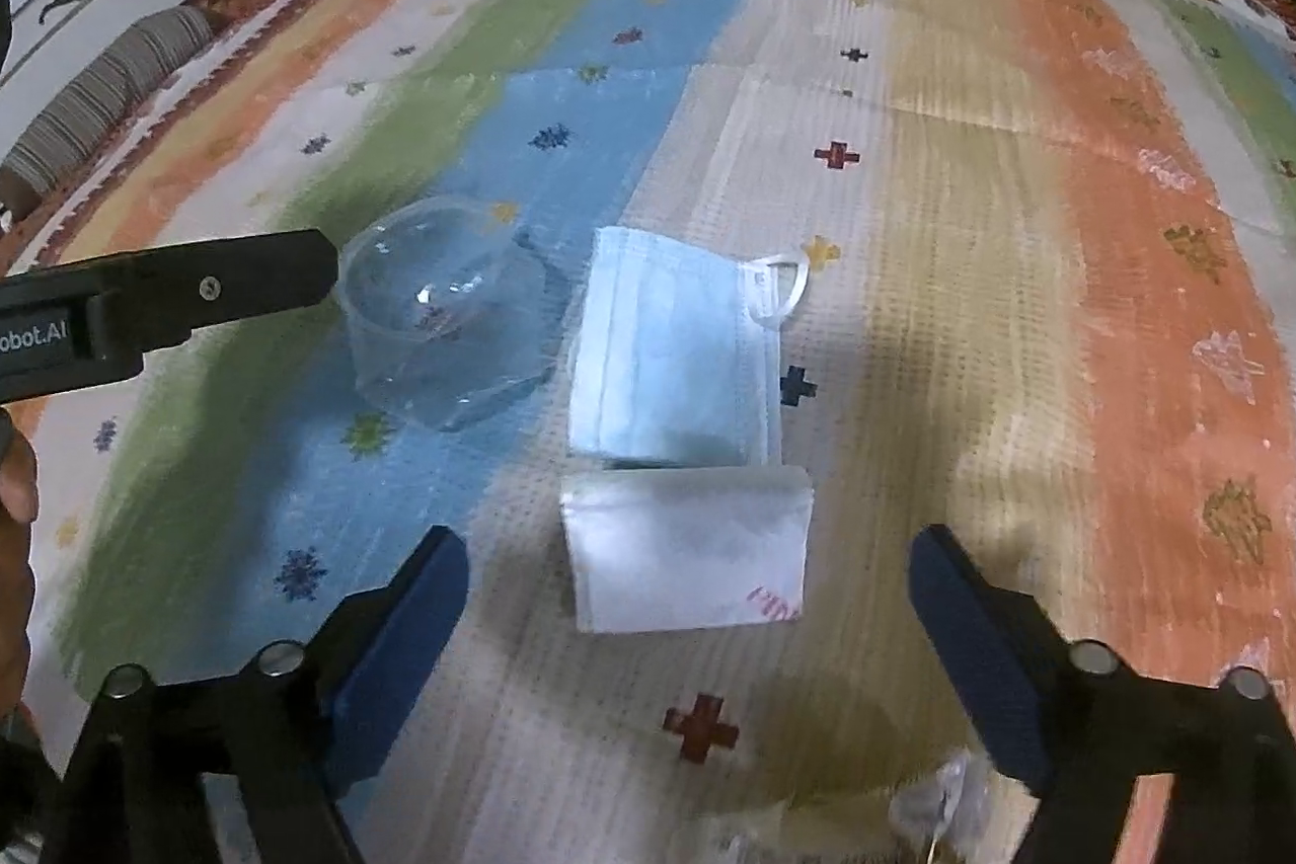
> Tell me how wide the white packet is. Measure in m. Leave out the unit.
0.063
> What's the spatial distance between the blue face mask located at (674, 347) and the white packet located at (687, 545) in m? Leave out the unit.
0.071
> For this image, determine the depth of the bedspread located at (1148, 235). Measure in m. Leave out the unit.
0.235
